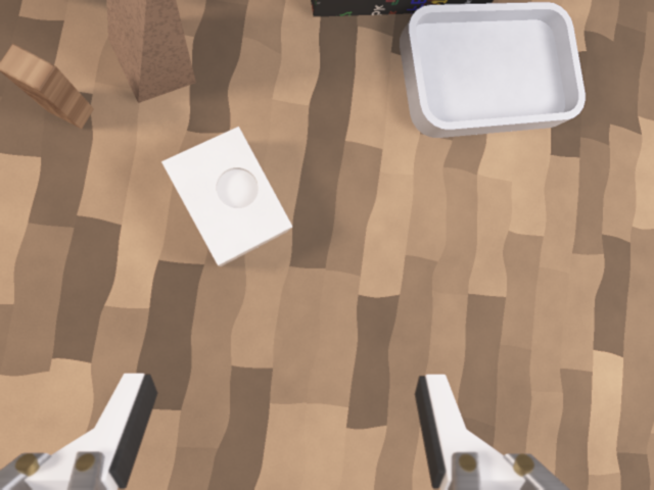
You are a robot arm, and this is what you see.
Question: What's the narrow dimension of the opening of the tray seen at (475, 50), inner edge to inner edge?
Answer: 0.079m

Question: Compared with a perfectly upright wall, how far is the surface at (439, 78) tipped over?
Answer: 90°

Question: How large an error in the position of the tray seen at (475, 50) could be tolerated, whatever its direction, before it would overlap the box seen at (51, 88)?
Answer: 0.211m

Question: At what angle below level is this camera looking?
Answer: 78°

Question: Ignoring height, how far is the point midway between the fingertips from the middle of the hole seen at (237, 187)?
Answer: 0.089m

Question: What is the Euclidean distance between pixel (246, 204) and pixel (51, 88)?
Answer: 0.116m

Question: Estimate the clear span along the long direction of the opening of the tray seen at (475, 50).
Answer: 0.121m

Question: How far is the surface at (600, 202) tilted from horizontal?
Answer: 0°

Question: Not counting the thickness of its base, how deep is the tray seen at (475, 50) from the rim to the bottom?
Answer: 0.014m

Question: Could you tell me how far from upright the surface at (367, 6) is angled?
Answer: 0°

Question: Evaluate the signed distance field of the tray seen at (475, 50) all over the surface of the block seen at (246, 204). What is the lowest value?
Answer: 0.119m

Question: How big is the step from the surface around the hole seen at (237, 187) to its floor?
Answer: 0.005m

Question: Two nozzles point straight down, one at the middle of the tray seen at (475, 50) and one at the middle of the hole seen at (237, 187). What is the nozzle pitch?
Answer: 0.209m

